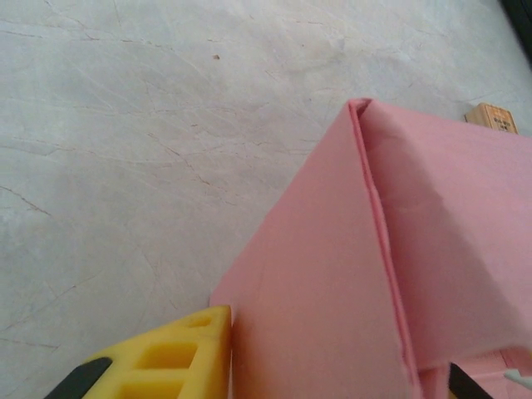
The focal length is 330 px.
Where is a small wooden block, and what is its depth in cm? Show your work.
Pixel: (486, 115)
Edge pixels: (470, 111), (514, 122)
Size in the image = sqrt((514 - 470)^2 + (122 - 111)^2) = 45 px
Real size: about 3.1 cm
Distance from the camera = focal length * real size / size in the image = 330 * 3.1 / 45 = 22.7 cm
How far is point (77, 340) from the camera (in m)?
0.108
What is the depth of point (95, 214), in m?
0.125
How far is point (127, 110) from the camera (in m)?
0.146
